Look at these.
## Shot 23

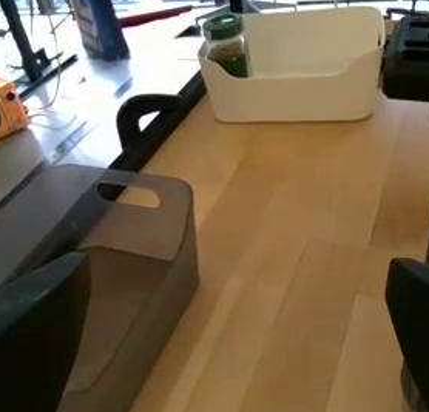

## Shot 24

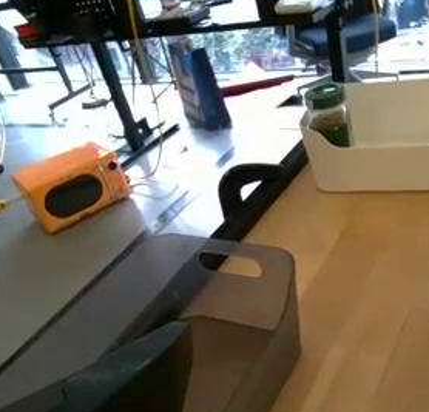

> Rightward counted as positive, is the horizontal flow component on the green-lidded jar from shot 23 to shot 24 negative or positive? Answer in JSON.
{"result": "positive"}
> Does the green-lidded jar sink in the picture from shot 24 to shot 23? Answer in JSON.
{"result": "no"}
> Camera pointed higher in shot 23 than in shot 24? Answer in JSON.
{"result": "no"}
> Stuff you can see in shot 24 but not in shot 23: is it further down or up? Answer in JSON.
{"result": "up"}
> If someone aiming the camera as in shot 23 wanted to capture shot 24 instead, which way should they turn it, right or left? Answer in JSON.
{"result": "left"}
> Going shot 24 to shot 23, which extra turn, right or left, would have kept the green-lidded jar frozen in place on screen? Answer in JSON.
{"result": "left"}
